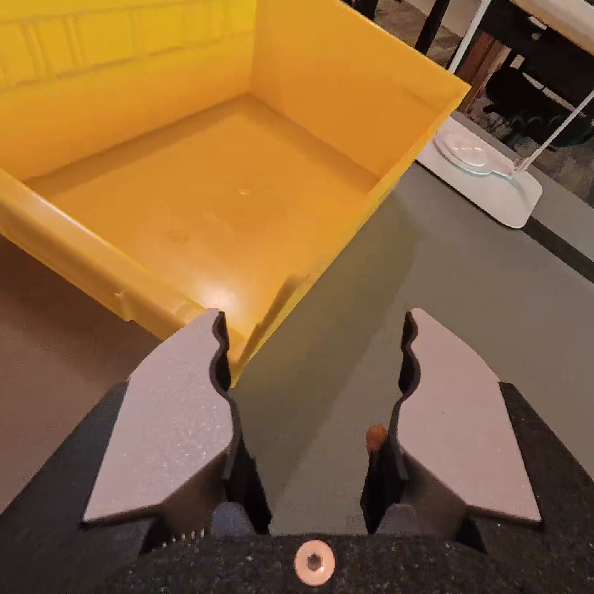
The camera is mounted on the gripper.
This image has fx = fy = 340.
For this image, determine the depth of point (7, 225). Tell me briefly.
Looks like 17 cm.
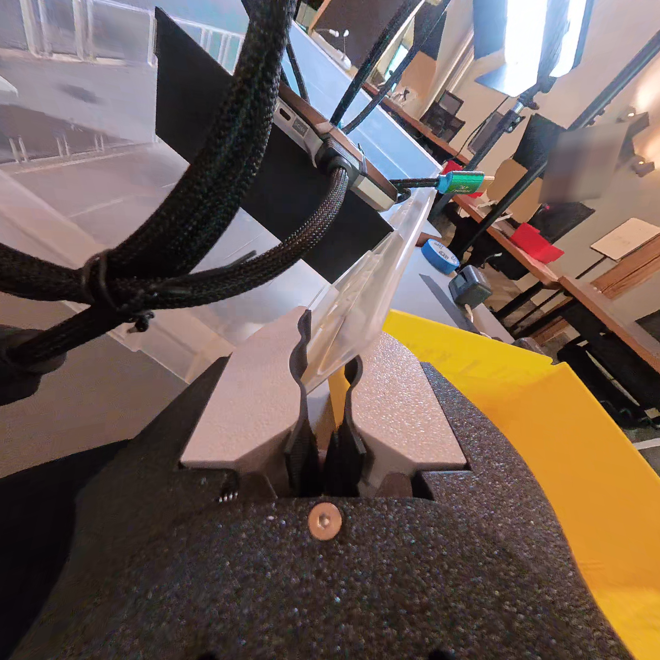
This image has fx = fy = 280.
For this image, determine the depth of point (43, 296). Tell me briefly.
Looks like 6 cm.
